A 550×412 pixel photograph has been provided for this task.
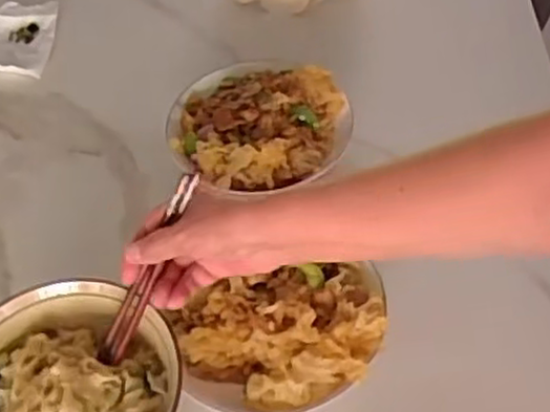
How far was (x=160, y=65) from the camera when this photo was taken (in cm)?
103.0

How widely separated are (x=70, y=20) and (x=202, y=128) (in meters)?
0.338

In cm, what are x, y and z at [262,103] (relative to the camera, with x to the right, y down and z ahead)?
(-1.3, -11.1, 80.3)

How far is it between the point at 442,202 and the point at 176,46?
661 mm

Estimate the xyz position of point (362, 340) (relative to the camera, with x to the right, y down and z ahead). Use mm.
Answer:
(71, 108, 628)

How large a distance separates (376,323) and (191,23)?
0.574 meters

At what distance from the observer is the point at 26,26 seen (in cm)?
100.8

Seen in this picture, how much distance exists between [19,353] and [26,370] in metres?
0.021

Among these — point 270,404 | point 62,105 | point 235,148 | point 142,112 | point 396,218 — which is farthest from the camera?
point 142,112

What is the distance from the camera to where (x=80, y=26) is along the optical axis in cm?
101.0

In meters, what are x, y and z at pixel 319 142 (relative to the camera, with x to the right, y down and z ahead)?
(0.048, -0.069, 0.804)

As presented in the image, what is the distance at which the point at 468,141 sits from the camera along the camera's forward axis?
1.533 ft

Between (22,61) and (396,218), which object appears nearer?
(396,218)

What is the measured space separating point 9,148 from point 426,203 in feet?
1.850

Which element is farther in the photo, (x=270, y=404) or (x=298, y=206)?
(x=270, y=404)

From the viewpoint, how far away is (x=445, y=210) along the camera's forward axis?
46.4cm

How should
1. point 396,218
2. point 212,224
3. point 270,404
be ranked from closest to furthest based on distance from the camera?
point 396,218 < point 212,224 < point 270,404

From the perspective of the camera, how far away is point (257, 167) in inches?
30.07

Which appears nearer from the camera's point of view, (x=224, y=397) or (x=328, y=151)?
(x=224, y=397)

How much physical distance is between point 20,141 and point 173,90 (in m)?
0.245

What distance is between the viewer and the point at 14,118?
89.2 cm

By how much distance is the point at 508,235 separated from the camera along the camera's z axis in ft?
1.488

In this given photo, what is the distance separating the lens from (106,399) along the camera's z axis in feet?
1.919
